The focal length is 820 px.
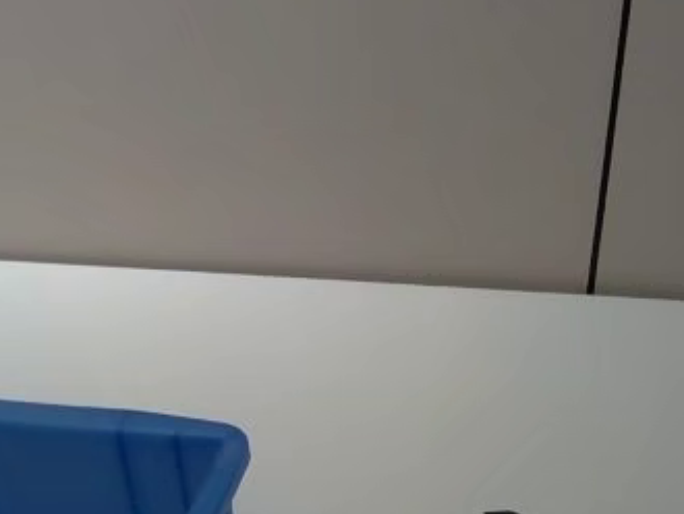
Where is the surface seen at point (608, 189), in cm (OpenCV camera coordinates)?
(15.8, -3.9, 50.3)

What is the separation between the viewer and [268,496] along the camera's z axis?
0.365 meters

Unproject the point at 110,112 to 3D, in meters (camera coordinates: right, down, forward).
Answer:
(-0.152, -0.094, 0.537)

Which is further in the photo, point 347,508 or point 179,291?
point 179,291

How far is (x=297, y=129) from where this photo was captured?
1.714 ft

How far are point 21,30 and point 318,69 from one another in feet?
0.630

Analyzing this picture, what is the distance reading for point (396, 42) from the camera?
1.611ft

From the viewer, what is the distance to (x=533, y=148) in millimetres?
501

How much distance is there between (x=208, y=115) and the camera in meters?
0.527

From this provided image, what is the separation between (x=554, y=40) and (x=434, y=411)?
0.713 ft

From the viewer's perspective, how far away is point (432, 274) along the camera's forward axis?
1.807 ft

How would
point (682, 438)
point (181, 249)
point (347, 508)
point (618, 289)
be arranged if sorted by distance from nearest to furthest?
1. point (347, 508)
2. point (682, 438)
3. point (618, 289)
4. point (181, 249)

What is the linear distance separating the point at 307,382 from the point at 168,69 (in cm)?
21.9

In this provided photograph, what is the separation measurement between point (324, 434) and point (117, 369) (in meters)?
0.137

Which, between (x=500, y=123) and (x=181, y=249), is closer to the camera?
(x=500, y=123)

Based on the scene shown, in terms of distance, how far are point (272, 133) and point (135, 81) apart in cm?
9.3

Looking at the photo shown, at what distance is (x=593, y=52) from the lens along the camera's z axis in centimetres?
47.2

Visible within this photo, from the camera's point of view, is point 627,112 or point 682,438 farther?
point 627,112

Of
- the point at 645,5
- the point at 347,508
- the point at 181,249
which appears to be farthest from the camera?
the point at 181,249

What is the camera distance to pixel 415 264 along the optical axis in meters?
0.550

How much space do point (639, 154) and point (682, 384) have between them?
0.454ft

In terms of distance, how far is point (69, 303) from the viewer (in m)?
0.530

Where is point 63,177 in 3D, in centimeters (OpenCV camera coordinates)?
(-19.4, -5.5, 56.4)
